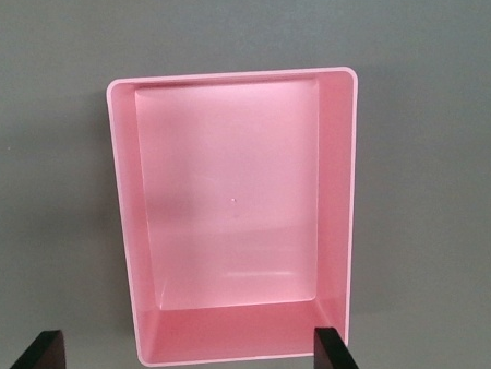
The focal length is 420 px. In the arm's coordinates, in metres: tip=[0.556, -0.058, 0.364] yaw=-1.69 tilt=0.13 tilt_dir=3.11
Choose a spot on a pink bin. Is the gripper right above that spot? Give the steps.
Pink bin: pixel (237, 333)
Spot straight below the gripper: (201, 156)
Offset right in the image ≈ 0.042 m
Offset up in the image ≈ -0.214 m
Image right, in the arm's axes = (cos(yaw), sin(yaw)) = (cos(-1.69), sin(-1.69)) = (-0.119, -0.993)
Image up, in the arm's axes = (-sin(yaw), cos(yaw)) = (0.993, -0.119)
Move = offset right × image right + offset up × image up = 0.042 × (-0.119, -0.993) + (-0.214) × (0.993, -0.119) = (-0.217, -0.016) m
Target = tip + move = (0.556, -0.058) + (-0.217, -0.016) = (0.339, -0.074) m
Distance to move = √((-0.217)² + (-0.016)²) = 0.218 m
Lined up (within 0.02 m)? 0.218 ≥ 0.02, so no
